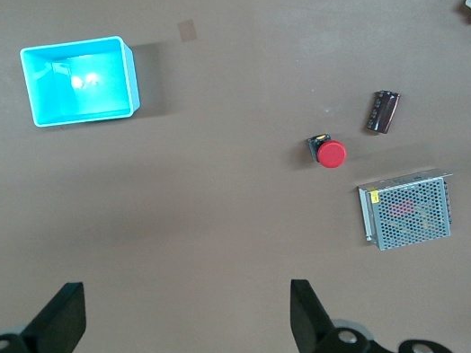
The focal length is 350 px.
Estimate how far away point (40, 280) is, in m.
0.61
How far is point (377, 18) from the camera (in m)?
0.51
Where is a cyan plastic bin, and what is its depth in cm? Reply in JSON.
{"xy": [79, 81], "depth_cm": 54.3}
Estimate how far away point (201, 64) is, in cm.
53.3
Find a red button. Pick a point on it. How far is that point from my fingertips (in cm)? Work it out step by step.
Where the fingertips would meet: pixel (189, 289), depth ≈ 16.4 cm
Red button: pixel (331, 154), depth ≈ 47.6 cm
Ahead = object depth - fingertip depth = 47.6 - 16.4 = 31.2 cm
Right of the fingertips ≈ 17.4 cm
Down from the fingertips ≈ -6.7 cm
Distance = √(ahead² + right² + down²) = √(31.2² + 17.4² + (-6.7)²) = 36.3 cm
